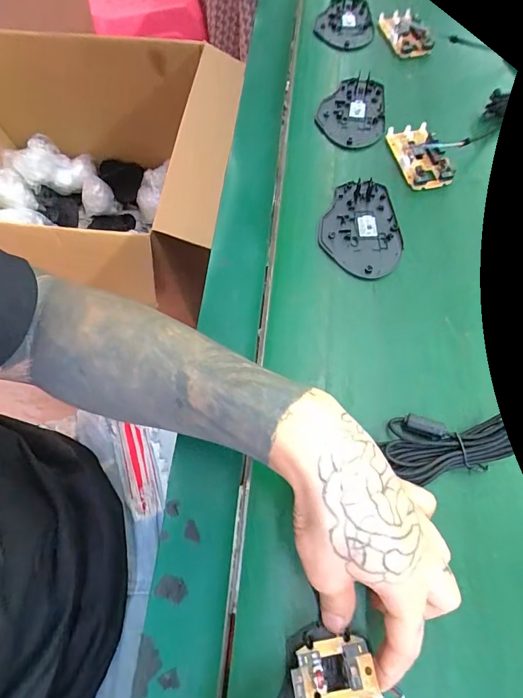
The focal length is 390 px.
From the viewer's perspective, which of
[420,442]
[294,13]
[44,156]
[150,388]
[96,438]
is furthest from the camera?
[44,156]

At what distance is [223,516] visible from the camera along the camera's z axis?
0.274 m

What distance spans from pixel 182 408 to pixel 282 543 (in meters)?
0.130

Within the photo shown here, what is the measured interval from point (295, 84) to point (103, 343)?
1.370ft

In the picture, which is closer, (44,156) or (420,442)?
(420,442)

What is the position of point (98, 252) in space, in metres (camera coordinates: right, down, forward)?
(-0.219, -0.130, 0.528)

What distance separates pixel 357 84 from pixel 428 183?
165 mm

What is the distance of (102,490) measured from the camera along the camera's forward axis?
1.242 feet

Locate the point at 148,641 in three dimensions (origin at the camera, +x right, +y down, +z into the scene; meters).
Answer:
(-0.069, 0.179, 0.240)

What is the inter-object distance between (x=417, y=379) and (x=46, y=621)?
329 mm

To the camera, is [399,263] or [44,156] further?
[44,156]

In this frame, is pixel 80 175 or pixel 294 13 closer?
pixel 294 13

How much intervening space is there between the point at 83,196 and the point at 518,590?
97.1 cm

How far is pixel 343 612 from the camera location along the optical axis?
0.230 m

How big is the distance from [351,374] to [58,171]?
0.861 meters

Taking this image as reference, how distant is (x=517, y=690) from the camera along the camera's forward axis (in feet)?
0.768

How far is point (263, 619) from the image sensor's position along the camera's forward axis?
0.256 m

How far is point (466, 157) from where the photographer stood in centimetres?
41.6

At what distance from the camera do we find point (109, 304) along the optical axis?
254 millimetres

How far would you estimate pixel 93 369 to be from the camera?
0.786 ft

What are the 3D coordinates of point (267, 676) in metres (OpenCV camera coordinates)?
(0.004, 0.197, 0.237)

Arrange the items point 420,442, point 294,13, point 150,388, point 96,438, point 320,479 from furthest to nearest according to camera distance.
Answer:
1. point 294,13
2. point 96,438
3. point 420,442
4. point 150,388
5. point 320,479

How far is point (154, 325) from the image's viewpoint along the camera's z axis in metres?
0.245
